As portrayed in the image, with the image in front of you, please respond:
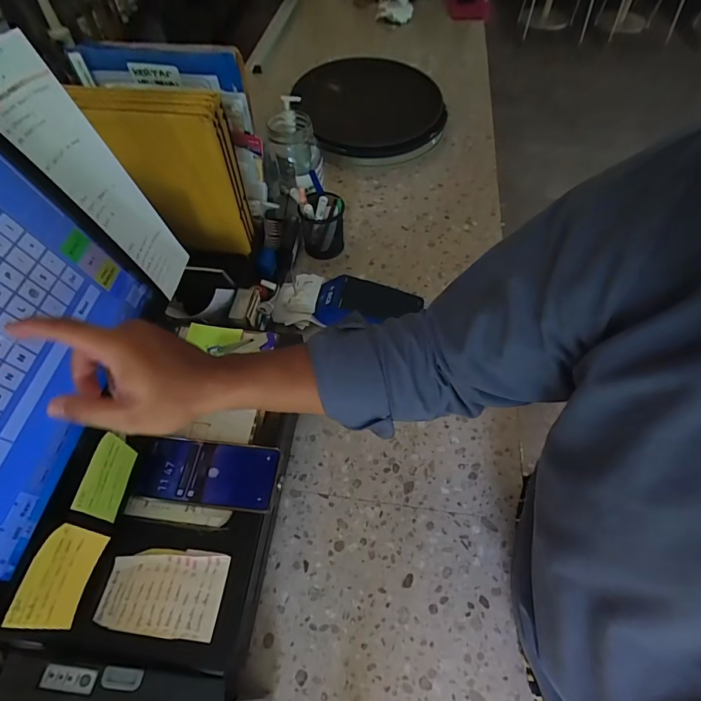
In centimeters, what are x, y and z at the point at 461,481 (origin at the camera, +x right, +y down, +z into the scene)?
(16.3, 19.2, 60.6)

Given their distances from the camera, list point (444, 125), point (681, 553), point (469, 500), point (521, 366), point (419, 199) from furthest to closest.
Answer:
point (444, 125) → point (419, 199) → point (469, 500) → point (521, 366) → point (681, 553)

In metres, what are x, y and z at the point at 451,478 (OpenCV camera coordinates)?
(0.148, 0.189, 0.609)

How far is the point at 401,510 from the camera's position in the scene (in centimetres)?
58.3

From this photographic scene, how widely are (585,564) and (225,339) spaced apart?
0.489m

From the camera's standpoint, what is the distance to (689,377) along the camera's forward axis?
18.4cm

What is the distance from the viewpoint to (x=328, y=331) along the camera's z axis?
415 mm

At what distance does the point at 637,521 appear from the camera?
0.713 feet

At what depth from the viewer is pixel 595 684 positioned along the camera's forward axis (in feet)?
0.912

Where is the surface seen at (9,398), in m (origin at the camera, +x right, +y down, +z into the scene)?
(-0.282, 0.040, 0.341)

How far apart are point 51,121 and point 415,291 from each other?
0.598 metres

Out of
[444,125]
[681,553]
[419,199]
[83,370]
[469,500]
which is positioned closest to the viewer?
[681,553]

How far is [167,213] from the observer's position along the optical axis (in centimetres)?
66.2

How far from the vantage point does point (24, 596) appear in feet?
1.091

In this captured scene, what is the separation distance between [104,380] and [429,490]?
442 millimetres

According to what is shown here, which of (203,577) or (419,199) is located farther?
(419,199)

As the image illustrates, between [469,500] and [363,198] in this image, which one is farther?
[363,198]

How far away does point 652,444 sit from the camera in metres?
0.204

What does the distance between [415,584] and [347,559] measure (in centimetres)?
9.2

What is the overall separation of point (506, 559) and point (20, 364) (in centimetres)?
58.9

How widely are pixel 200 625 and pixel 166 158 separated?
578mm

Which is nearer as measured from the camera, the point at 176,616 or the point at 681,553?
the point at 681,553

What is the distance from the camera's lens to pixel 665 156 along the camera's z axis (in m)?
0.196
